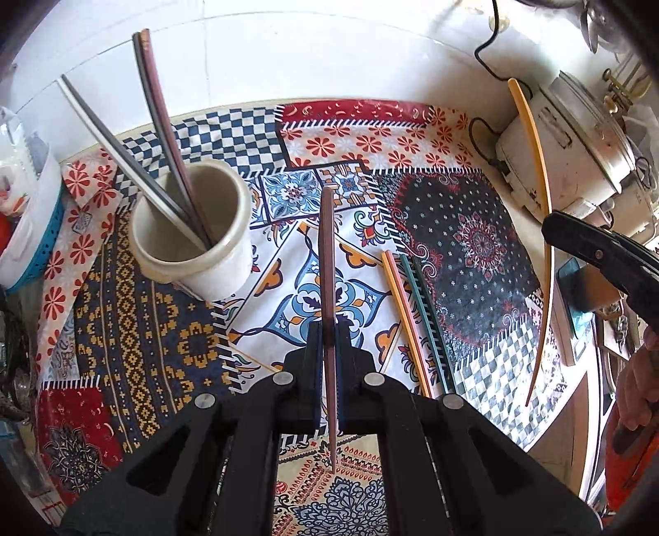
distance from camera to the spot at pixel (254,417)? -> About 6.0 cm from the camera.
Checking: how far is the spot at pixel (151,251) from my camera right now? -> Estimated at 14.2 cm.
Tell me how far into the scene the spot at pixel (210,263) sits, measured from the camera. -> I'd say 13.8 cm.
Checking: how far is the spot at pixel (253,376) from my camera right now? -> I'd estimate 19.9 cm.
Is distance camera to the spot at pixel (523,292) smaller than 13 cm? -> No.
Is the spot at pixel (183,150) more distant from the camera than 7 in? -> Yes.
